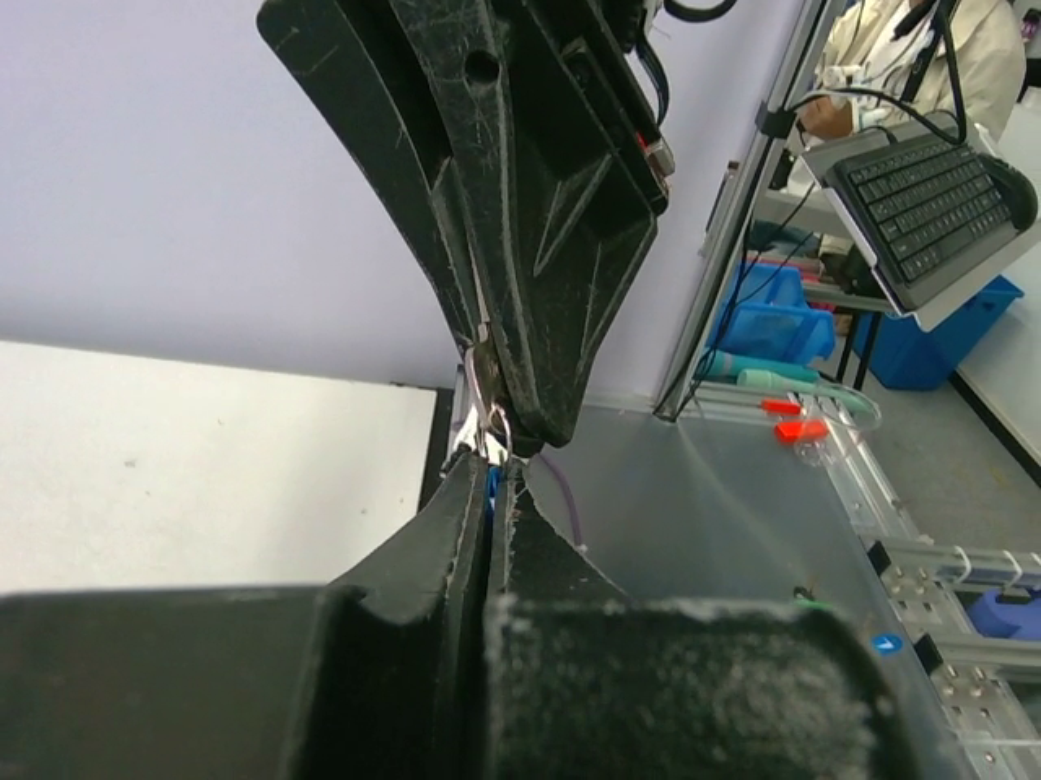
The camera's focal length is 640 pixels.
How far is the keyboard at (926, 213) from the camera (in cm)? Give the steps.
True span: about 14.3 cm
Edges: (888, 146), (962, 274)
Span in the image = sqrt((962 - 888)^2 + (274 - 146)^2) = 148 px
Depth = focal length * true span / span in the image = 640 * 14.3 / 148 = 61.8 cm
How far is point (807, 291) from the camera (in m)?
1.26
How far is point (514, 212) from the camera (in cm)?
13.5
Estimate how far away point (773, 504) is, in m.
0.79
